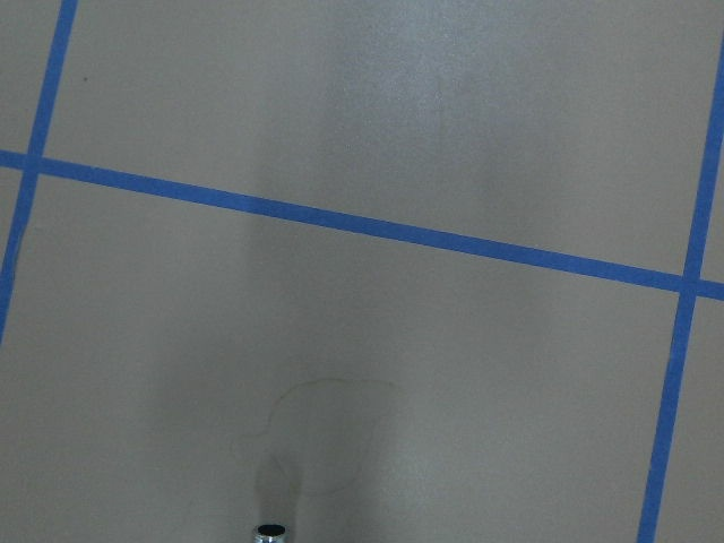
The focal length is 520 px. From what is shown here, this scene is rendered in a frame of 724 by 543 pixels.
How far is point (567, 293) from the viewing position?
1.021 feet

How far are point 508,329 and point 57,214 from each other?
11.08 inches

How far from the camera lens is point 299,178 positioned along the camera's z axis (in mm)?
315

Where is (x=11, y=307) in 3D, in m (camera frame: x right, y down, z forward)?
(-0.212, 0.023, 0.315)

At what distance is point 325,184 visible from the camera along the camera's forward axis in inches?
12.40

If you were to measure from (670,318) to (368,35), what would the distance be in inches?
9.78

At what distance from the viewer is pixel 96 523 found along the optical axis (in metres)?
0.310

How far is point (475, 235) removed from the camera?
31.3cm

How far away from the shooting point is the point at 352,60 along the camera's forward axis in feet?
1.040

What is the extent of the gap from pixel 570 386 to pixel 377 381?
0.115 m

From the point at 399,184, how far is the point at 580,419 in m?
0.176

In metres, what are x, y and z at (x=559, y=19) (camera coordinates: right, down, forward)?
(0.120, -0.152, 0.316)

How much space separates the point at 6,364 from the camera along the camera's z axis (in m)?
0.314

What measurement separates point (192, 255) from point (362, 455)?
0.157m

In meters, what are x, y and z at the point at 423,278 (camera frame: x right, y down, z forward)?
(0.037, 0.006, 0.313)

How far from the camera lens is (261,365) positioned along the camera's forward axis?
0.312m

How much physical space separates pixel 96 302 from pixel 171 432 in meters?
0.090

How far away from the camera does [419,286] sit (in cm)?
31.2
